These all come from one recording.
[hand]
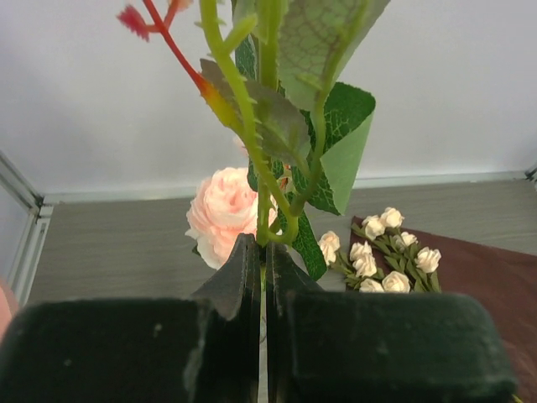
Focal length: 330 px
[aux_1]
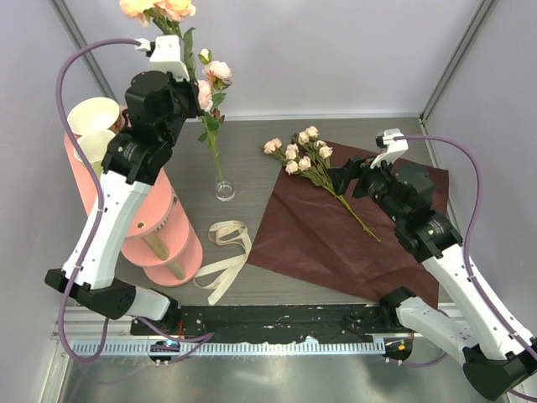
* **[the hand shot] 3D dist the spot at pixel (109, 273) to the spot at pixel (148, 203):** 16.5 cm.
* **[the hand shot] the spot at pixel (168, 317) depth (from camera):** 3.3 cm.
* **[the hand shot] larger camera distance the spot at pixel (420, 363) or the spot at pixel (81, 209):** The spot at pixel (81, 209).
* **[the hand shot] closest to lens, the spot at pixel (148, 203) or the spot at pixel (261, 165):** The spot at pixel (261, 165).
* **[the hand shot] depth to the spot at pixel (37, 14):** 41.4 cm.
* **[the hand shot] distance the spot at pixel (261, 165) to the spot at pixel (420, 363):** 8.3 cm.
